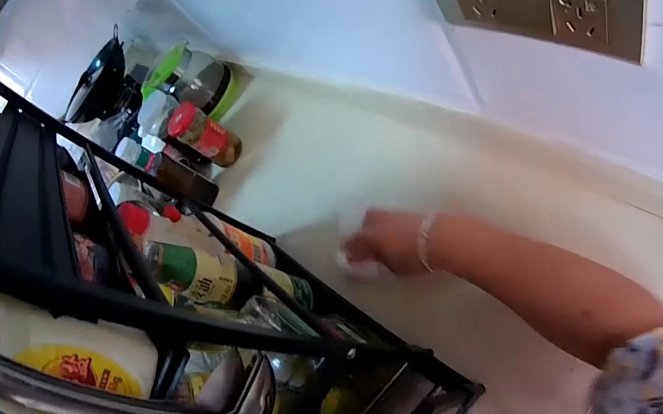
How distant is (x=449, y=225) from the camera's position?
1.113 ft

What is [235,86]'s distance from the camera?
78.5 centimetres

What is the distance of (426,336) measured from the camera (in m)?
0.393

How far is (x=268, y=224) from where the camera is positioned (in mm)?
588

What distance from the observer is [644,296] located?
21.1 centimetres

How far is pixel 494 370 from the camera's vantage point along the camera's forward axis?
0.347 m

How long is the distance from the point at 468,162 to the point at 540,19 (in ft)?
0.680

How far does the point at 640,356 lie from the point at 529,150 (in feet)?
0.748

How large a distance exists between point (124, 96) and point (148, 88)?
2.317 feet

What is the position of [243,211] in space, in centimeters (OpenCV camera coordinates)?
(-14.6, 0.7, 63.6)

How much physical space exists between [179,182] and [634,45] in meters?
0.669

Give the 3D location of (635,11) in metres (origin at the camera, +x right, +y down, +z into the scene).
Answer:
(0.159, -0.109, 0.142)

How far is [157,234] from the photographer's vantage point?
0.389 m

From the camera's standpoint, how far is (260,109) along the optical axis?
0.708m

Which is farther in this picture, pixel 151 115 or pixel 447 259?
pixel 151 115

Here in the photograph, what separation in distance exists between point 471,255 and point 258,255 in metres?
0.272

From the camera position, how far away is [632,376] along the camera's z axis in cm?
17.5

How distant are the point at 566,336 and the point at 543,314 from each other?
0.028 meters

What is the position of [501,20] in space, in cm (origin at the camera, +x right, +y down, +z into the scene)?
(11.4, -13.3, 23.1)
